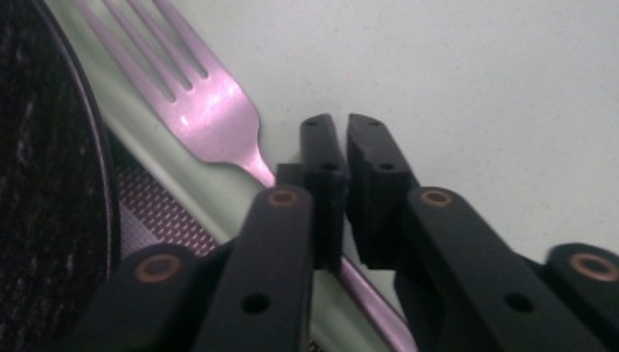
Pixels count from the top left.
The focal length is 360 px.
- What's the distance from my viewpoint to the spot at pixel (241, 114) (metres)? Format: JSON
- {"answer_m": 0.108}
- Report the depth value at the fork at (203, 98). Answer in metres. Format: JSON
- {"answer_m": 0.107}
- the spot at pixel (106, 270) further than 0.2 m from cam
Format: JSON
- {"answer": false}
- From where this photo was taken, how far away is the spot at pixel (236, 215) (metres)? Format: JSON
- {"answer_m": 0.106}
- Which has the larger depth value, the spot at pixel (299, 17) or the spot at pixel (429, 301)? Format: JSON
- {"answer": "spot at pixel (299, 17)"}
